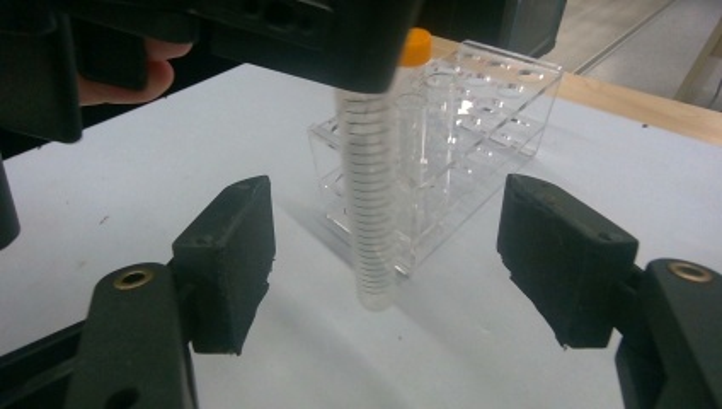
Check which of the spot at pixel (x=642, y=162) and the spot at pixel (x=462, y=31) is farther from the camera. Reply in plain English. Answer: The spot at pixel (x=462, y=31), by depth.
Which is closer to the camera if you compare the spot at pixel (x=285, y=86) and the spot at pixel (x=210, y=227)? Reply in plain English. Answer: The spot at pixel (x=210, y=227) is closer.
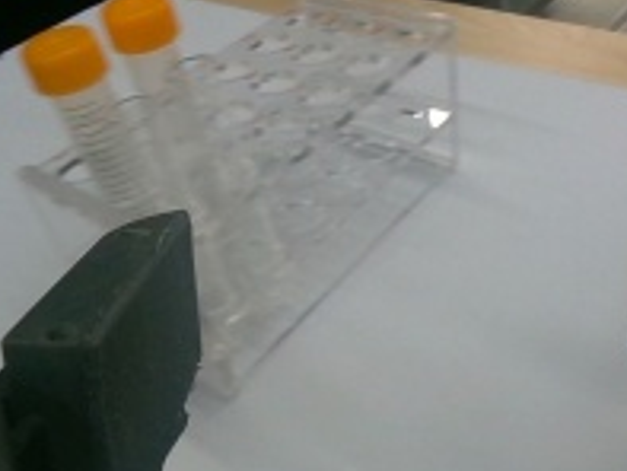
Check which of the spot at pixel (x=294, y=329) and the spot at pixel (x=147, y=62) is farther from the camera. Reply in plain English. Answer: The spot at pixel (x=294, y=329), by depth.
Which is closer to the camera if you compare the spot at pixel (x=303, y=342) and the spot at pixel (x=4, y=272)? Reply in plain English. Answer: The spot at pixel (x=303, y=342) is closer.
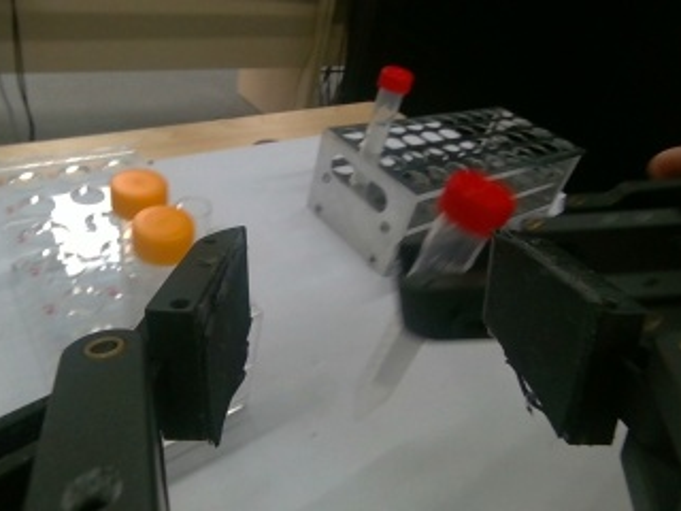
Check which of the spot at pixel (x=350, y=228) and the spot at pixel (x=665, y=175) is farther from the camera. Reply in plain English. Answer: The spot at pixel (x=350, y=228), by depth.
Which is closer to the camera if you compare the metal rack located at (x=445, y=160) and the red-capped tube located at (x=460, y=218)? Reply in plain English. Answer: The red-capped tube is closer.
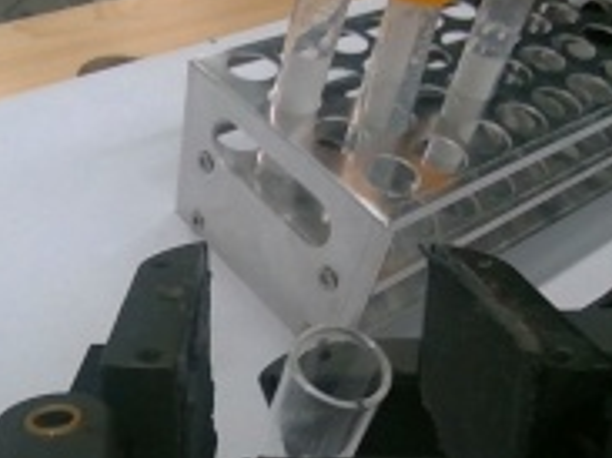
Check which of the spot at pixel (x=392, y=78) and the spot at pixel (x=426, y=426) is farther from the camera. Reply in plain English. Answer: The spot at pixel (x=392, y=78), by depth.
Which is closer to the camera if you compare the spot at pixel (x=476, y=402) and the spot at pixel (x=292, y=175)? Reply in plain English. Answer: The spot at pixel (x=476, y=402) is closer.
